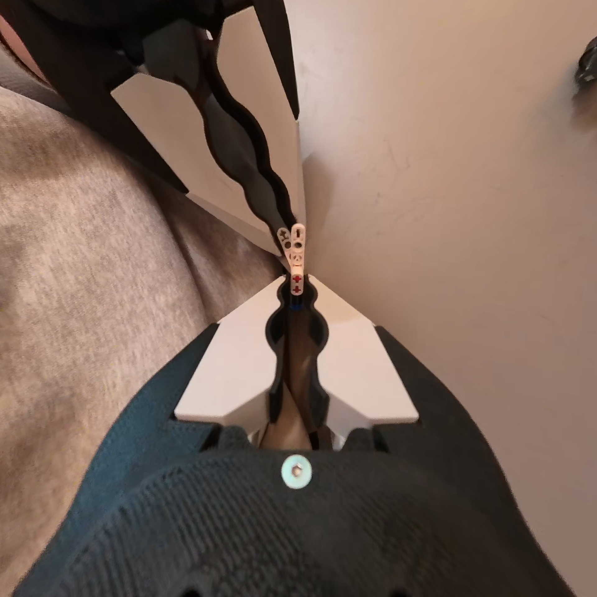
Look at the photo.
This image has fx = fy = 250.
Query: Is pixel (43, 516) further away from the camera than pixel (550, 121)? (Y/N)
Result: N
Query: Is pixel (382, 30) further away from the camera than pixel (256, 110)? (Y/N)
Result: Y
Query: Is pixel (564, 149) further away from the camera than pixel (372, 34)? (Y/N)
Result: N
